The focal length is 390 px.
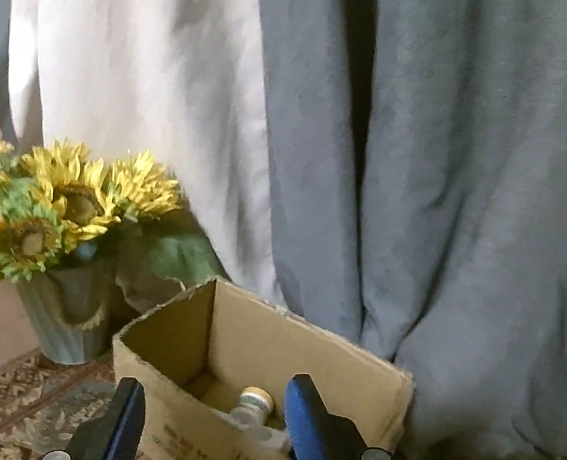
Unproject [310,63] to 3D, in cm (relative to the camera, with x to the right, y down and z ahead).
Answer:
(2.5, -13.4, 28.9)

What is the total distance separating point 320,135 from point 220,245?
0.191 meters

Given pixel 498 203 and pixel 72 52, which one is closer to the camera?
pixel 498 203

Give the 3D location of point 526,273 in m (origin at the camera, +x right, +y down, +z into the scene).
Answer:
(0.173, 0.023, 0.232)

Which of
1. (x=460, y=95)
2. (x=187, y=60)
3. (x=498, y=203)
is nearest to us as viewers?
(x=498, y=203)

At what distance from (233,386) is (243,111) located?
32.2 centimetres

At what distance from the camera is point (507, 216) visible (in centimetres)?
22.8

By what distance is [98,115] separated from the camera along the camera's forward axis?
1.475ft

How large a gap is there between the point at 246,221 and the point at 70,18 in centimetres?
36.9

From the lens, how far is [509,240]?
0.757 ft

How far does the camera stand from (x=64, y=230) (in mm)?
288

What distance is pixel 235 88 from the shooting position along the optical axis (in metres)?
0.416

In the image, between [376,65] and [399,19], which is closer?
[399,19]

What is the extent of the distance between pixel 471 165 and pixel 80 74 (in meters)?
0.466

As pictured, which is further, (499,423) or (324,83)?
(499,423)

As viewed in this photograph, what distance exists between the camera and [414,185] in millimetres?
299

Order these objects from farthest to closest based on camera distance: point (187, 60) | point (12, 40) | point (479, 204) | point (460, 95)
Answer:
point (12, 40) > point (187, 60) > point (479, 204) > point (460, 95)

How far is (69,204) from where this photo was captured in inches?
13.46

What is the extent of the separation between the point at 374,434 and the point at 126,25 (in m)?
0.540

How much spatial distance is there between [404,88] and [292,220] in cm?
16.3

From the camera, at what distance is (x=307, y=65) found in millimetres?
292

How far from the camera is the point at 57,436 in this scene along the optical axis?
31.1 centimetres

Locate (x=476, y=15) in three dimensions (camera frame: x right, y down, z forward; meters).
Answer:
(0.161, -0.176, 0.248)
